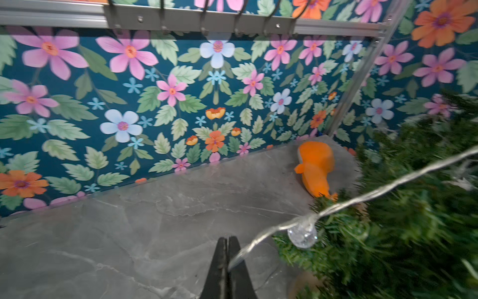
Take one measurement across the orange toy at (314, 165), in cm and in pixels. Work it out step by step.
True size ≈ 17.8 cm
Edges: (311, 194), (317, 141)
Size in the image = sqrt((317 - 311)^2 + (194 - 141)^2) = 53 px
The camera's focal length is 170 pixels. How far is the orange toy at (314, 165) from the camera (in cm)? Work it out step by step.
Depth = focal length * true size / size in the image = 170 * 17.8 / 53 = 57.1 cm
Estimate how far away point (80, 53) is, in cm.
31.3
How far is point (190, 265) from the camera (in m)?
0.373
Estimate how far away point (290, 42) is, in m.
0.472
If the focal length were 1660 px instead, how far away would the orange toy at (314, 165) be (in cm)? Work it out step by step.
Depth = focal length * true size / size in the image = 1660 * 17.8 / 53 = 557.5 cm
